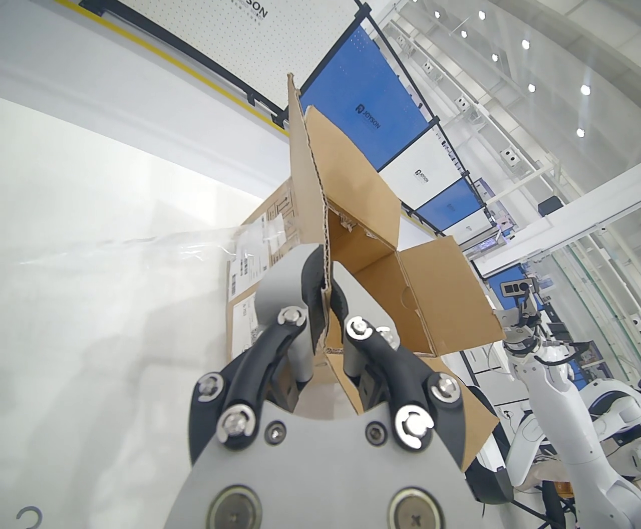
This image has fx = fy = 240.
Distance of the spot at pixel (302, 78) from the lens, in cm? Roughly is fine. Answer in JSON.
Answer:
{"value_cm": 198}
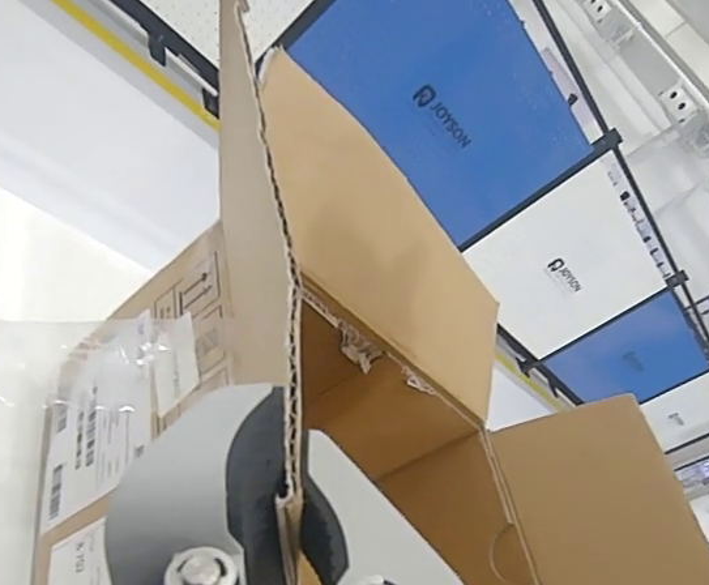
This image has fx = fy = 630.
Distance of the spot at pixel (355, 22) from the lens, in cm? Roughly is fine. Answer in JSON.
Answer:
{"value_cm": 246}
